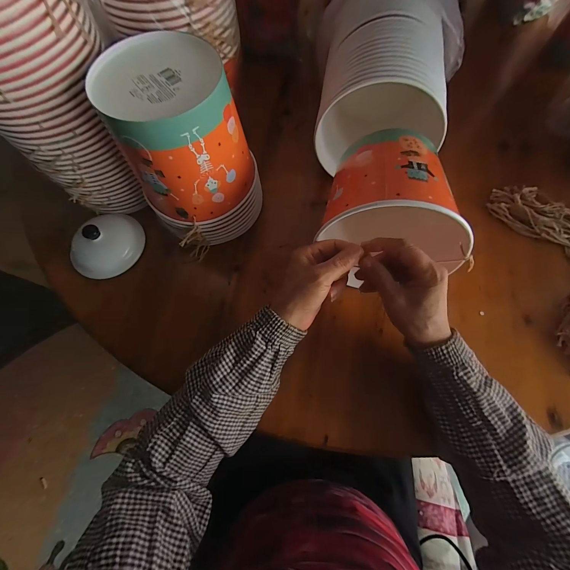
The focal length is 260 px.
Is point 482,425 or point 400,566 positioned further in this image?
point 400,566

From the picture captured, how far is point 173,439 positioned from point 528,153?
674mm

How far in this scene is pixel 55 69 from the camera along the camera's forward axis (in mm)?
251

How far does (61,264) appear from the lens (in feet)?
1.31

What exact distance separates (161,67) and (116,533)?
0.43 metres

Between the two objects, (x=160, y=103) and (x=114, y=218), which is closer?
(x=160, y=103)

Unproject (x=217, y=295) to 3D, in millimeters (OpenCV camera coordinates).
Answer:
(-99, 16, 380)

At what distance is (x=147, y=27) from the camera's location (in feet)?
0.96

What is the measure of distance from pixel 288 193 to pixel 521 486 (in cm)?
44.6

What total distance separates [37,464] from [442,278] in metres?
1.42

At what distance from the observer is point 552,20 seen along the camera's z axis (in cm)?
52.9

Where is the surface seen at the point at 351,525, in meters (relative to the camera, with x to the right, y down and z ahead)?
(0.083, 0.300, 0.325)

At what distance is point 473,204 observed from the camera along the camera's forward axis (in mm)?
411

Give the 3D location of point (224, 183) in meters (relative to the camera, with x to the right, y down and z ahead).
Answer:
(-0.073, -0.122, 0.313)

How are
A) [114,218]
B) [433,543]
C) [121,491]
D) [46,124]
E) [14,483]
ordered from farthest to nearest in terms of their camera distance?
1. [14,483]
2. [433,543]
3. [114,218]
4. [46,124]
5. [121,491]

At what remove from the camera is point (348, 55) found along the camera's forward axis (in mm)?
341

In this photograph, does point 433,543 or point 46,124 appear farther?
point 433,543

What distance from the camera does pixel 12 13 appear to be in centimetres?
21.4

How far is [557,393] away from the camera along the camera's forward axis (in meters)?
0.32

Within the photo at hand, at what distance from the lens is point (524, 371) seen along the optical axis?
329 millimetres

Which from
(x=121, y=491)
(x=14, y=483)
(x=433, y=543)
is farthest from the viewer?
(x=14, y=483)

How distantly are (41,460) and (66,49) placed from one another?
130.1 cm

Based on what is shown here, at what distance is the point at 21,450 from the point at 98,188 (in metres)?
1.14
